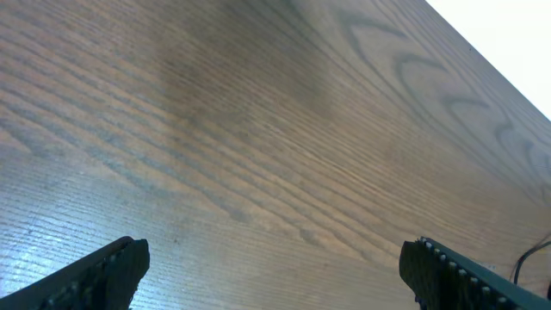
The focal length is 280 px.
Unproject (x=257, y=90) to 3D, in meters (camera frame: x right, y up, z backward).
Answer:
(-0.019, 0.063, -0.274)

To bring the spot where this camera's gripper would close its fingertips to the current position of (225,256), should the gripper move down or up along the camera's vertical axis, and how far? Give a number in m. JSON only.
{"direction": "down", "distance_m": 0.062}

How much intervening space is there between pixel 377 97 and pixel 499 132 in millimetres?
270

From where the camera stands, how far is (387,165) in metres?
0.350

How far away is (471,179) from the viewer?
0.424 m

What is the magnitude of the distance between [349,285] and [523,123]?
0.436 metres

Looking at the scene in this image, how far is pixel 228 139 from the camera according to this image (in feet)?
0.864

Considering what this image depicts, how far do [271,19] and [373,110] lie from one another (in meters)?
0.158

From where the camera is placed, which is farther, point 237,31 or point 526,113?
point 526,113

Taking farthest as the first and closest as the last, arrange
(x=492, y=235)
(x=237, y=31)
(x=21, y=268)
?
(x=492, y=235) → (x=237, y=31) → (x=21, y=268)

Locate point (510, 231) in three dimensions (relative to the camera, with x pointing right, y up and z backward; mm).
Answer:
(398, -130, -474)

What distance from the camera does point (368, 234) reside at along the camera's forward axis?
0.339 meters

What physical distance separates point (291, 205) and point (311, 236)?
0.143 feet

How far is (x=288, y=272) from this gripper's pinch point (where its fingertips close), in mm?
218

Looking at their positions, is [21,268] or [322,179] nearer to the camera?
[21,268]

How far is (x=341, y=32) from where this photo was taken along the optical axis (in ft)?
1.034

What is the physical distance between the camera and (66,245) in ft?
0.695

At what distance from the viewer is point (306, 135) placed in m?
0.299

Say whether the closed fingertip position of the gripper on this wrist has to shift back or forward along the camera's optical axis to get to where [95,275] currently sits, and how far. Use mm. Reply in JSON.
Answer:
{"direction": "back", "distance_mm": 22}

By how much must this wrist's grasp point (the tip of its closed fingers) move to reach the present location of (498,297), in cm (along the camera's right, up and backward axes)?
(4.9, 0.3, 3.5)

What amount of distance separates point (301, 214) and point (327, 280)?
0.280 feet

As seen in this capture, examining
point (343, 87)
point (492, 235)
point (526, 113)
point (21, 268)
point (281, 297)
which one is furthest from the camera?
point (526, 113)

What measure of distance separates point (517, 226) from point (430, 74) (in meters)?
0.334

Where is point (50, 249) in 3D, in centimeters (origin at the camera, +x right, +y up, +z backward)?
(-17.0, -7.0, -20.7)

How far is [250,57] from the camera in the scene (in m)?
0.270

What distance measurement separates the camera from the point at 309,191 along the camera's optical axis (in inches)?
11.89

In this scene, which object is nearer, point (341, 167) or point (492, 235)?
point (341, 167)
